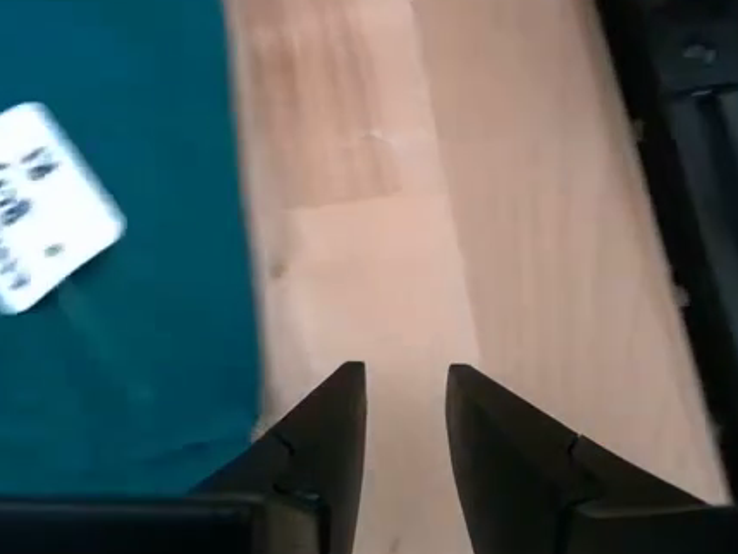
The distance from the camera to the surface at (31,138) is 14.7 centimeters.
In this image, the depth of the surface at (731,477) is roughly 13.0 centimeters.
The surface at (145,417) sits 13.0 centimeters from the camera.
